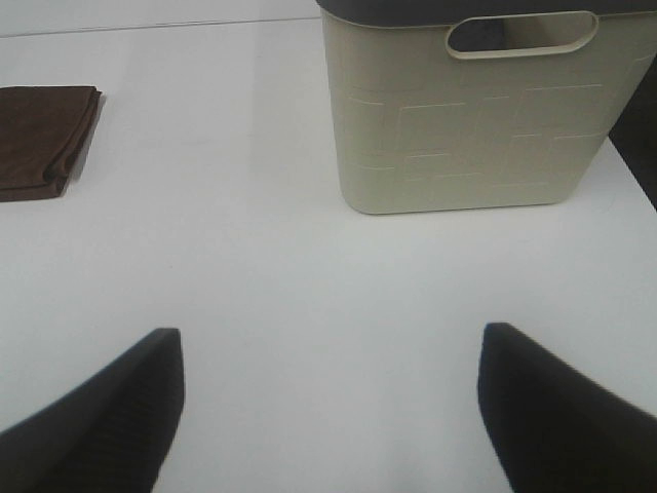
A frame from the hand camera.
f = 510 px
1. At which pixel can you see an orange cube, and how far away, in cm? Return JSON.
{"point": null, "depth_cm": null}
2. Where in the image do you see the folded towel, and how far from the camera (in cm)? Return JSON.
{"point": [46, 138], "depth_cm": 52}
